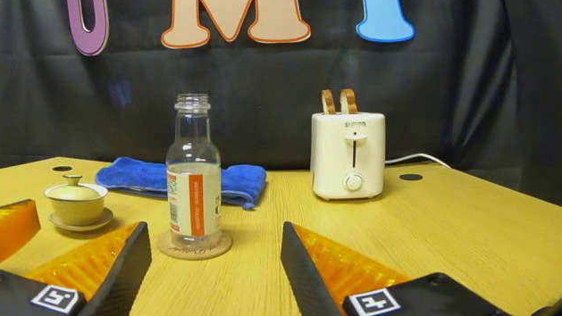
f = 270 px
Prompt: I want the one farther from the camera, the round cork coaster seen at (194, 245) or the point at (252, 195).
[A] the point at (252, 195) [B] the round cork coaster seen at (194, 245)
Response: [A]

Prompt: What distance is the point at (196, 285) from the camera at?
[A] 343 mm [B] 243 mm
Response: [B]

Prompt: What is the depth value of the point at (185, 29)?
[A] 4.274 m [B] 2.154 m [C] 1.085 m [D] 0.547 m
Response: [D]

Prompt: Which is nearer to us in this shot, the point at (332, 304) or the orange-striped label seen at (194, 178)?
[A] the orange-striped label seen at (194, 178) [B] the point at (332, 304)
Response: [B]

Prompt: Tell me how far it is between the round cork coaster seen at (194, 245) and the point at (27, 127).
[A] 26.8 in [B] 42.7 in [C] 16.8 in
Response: [A]

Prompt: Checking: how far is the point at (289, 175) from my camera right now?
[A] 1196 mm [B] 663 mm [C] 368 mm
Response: [B]

